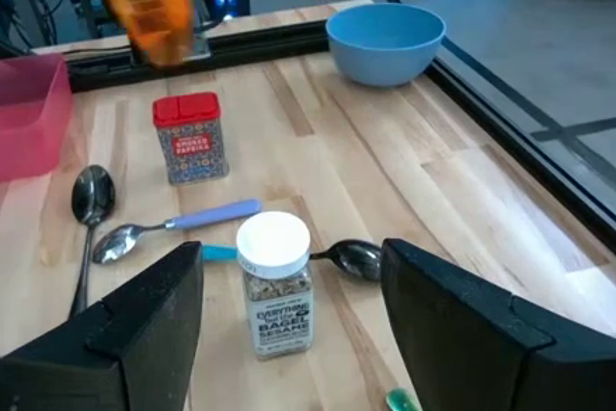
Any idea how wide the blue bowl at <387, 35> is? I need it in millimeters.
Approximately 128 mm.
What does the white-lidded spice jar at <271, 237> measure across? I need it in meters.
Approximately 0.041 m.
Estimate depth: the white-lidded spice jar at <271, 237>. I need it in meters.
Approximately 0.278 m.
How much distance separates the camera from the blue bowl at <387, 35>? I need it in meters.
Approximately 0.640 m.
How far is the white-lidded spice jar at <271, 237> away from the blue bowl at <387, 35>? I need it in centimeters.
Approximately 47.0 cm.
